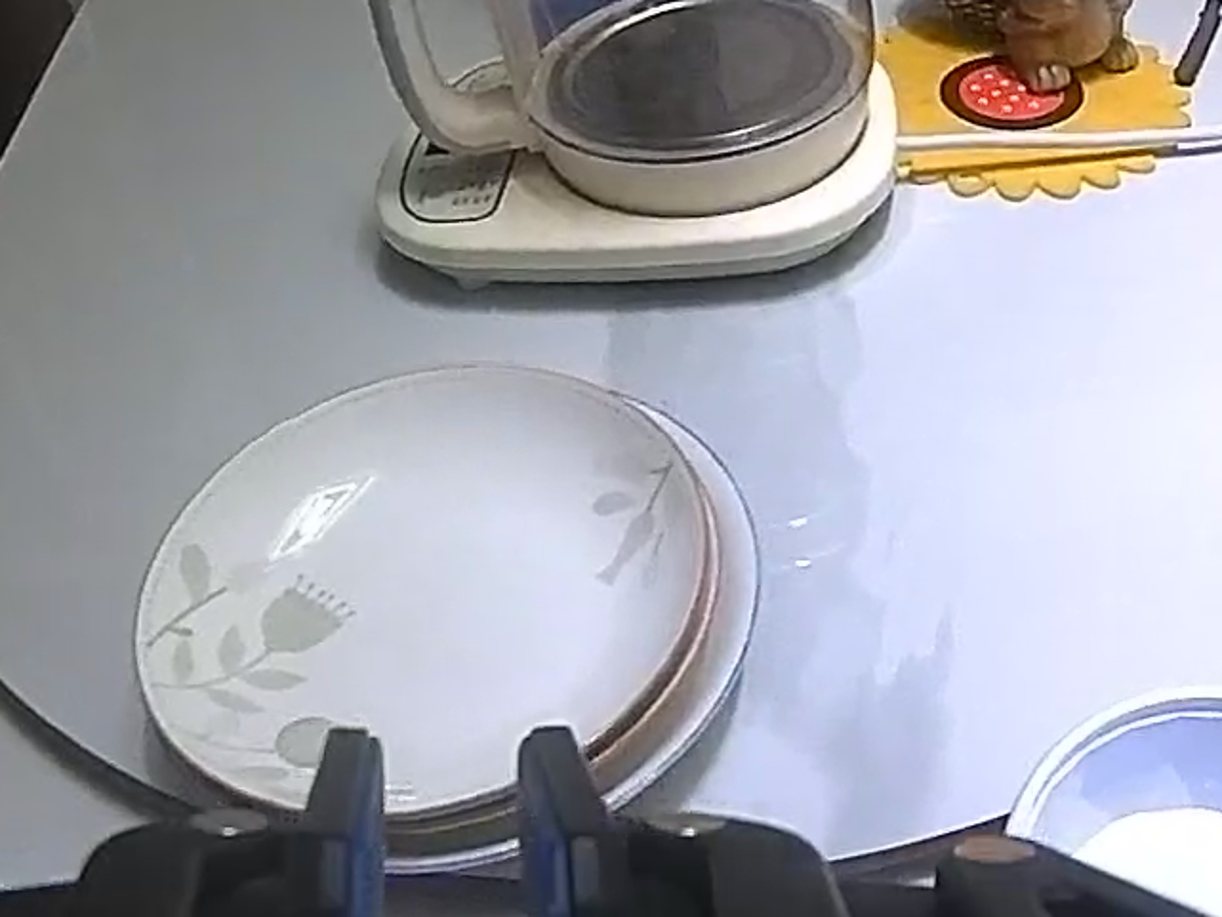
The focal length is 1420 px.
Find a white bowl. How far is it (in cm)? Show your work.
Pixel: (441, 563)
Opposite edges: (168, 743), (674, 442)
Span in the image = sqrt((674 - 168)**2 + (743 - 442)**2) = 589 px
Physical span ~ 18.1 cm
Depth = focal length * physical span / span in the image = 1420 * 18.1 / 589 = 43.6 cm
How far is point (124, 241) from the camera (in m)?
0.729
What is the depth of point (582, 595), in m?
0.439
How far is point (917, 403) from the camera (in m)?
0.499
